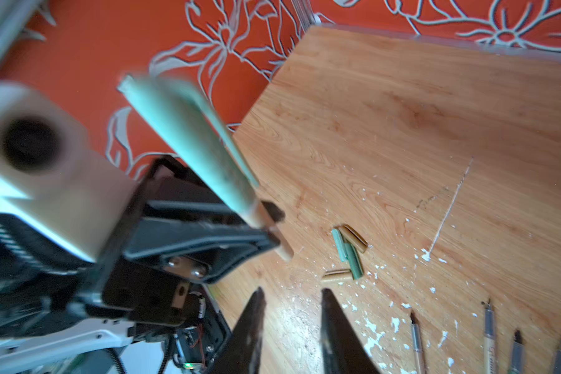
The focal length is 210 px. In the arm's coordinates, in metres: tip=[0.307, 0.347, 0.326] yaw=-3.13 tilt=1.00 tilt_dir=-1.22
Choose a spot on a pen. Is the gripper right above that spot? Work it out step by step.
Pen: at (414, 328)
Going straight down, the gripper lands at: (377, 291)
Gap right in the image ≈ 0.042 m
Gap up in the image ≈ -0.044 m
Image right, in the arm's axes = (cos(yaw), sin(yaw)) = (cos(-3.13), sin(-3.13)) = (-1.000, -0.012)
Image up, in the arm's axes = (-sin(yaw), cos(yaw)) = (0.012, -1.000)
Move = gap right · image right + gap up · image up = 0.042 · (-1.000, -0.012) + (-0.044) · (0.012, -1.000) = (-0.043, 0.043) m
Goal = tip + move = (0.307, 0.347) + (-0.043, 0.043) = (0.264, 0.390) m
Distance to move = √((-0.043)² + 0.043²) = 0.061 m
Lined up (within 0.02 m)? 0.061 ≥ 0.02, so no
